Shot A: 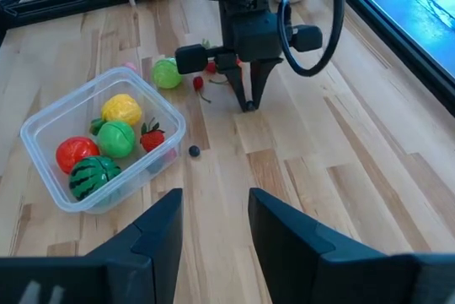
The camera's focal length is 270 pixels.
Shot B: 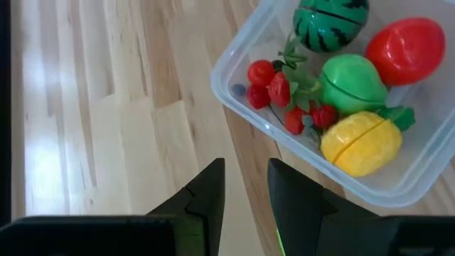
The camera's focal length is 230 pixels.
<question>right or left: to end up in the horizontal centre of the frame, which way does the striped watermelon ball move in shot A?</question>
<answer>Right.</answer>
